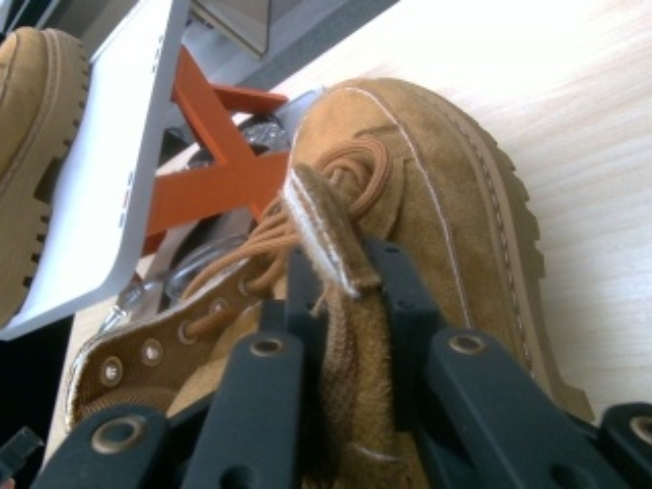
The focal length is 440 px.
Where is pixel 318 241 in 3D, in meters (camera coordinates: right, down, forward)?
(-0.002, -0.001, 0.093)

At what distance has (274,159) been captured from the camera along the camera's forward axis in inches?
13.33

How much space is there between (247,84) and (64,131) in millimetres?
1588

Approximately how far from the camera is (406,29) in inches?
15.32

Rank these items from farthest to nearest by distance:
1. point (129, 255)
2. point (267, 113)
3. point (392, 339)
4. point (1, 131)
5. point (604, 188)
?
point (267, 113) > point (1, 131) > point (604, 188) > point (129, 255) > point (392, 339)

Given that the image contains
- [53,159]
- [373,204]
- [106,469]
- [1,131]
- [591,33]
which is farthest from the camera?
[53,159]

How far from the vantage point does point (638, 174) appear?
0.240 meters

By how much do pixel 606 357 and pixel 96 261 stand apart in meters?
0.269

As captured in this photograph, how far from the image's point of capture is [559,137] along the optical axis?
274 millimetres

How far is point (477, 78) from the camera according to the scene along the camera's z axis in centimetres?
32.7

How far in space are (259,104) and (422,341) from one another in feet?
1.364

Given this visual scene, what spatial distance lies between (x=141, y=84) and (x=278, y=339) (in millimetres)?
265

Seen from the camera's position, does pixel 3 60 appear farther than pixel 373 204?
Yes

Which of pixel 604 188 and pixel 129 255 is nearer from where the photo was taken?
pixel 129 255

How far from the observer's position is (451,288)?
128 millimetres

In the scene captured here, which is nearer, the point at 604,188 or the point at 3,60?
the point at 604,188

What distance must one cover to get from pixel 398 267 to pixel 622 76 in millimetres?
249

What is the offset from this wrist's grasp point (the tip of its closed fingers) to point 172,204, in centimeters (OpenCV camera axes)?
(-9.3, -3.0, 14.1)

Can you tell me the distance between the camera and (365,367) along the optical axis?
7.7 cm

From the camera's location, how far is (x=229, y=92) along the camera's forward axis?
437mm

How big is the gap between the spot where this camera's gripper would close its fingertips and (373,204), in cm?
4.2

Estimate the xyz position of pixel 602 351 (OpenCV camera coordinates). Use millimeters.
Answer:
(137, 53, 227)

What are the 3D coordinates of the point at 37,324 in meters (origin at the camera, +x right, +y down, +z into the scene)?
(-0.205, 0.057, 0.302)

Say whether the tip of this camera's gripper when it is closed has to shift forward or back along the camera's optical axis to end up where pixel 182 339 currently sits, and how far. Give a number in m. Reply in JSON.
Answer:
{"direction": "forward", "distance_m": 0.023}

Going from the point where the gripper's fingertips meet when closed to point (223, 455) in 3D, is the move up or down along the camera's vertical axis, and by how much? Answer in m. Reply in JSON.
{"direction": "down", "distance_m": 0.018}

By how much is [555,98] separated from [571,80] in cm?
1.4

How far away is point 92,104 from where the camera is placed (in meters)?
0.363
